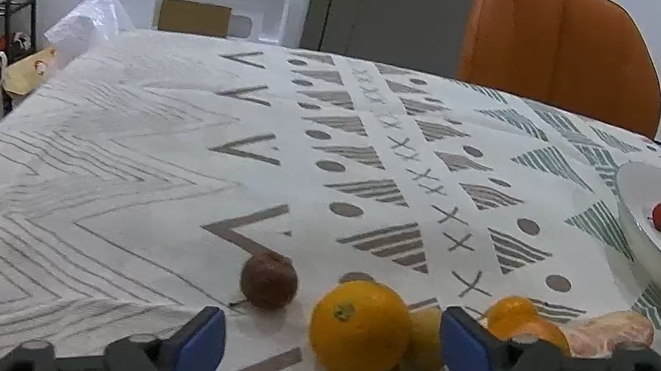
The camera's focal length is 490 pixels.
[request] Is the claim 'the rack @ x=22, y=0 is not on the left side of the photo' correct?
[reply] no
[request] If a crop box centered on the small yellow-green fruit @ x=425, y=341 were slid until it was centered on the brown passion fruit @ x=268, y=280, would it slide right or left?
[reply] left
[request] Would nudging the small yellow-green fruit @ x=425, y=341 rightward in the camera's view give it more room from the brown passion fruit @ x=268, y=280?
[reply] yes
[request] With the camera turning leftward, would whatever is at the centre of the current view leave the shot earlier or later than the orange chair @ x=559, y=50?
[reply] later
